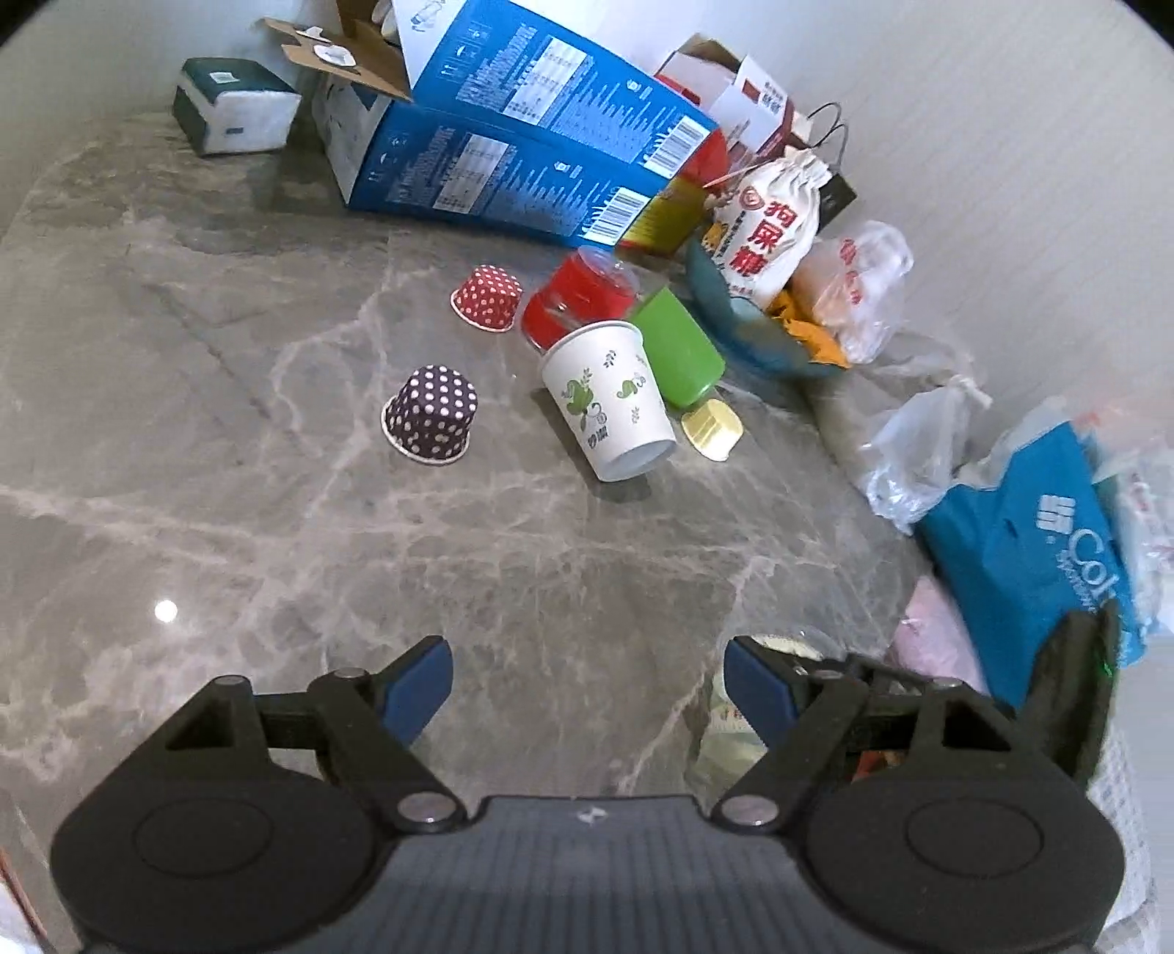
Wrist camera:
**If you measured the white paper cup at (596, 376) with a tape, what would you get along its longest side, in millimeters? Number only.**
92

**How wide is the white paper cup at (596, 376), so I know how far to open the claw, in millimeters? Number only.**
56

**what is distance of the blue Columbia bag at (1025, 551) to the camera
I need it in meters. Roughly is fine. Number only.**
0.50

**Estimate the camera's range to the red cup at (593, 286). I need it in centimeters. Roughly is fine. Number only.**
34

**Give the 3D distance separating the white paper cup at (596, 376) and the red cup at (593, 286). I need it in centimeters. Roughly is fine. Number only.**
8

